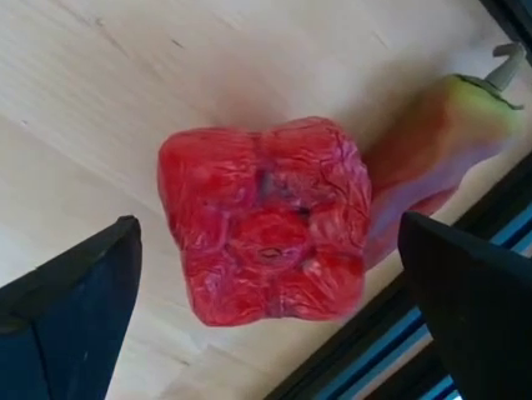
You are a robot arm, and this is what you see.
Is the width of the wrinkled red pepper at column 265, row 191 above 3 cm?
yep
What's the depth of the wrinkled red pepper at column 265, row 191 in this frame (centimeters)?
10.3 cm
